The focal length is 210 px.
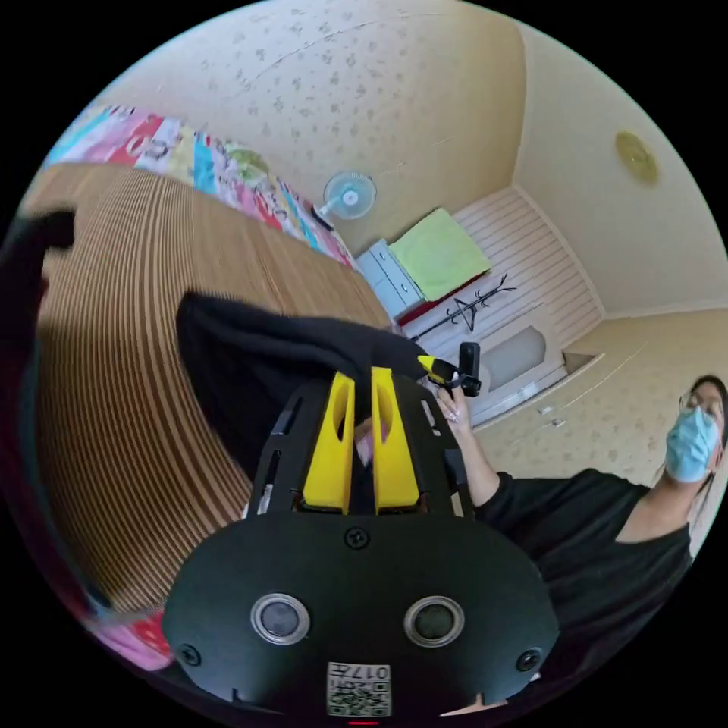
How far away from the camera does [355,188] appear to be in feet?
3.627

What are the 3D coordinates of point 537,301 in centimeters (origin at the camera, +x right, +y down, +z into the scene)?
(197.5, -81.9, 195.7)

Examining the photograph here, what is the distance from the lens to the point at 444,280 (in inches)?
81.69

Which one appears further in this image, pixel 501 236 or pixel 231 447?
pixel 501 236

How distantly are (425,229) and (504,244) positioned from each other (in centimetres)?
101.7

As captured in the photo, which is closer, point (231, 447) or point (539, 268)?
point (231, 447)

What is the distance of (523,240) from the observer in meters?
1.911

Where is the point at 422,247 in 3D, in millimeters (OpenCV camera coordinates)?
(588, -1369, 2090)

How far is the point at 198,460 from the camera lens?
0.183 m

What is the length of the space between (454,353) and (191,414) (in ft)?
8.079

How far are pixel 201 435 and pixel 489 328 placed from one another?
101.50 inches

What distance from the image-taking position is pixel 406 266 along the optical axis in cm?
218.6

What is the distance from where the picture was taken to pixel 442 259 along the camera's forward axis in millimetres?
2038

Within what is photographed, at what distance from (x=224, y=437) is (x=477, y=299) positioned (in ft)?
8.316

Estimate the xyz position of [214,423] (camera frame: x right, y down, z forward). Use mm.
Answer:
(-194, 65, 222)

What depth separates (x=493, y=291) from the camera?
2.047 metres

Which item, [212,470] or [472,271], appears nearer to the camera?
[212,470]

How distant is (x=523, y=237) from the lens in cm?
190.4

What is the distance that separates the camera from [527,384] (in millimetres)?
2116

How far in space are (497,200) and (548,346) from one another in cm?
197.3

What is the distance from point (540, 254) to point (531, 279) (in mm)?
395
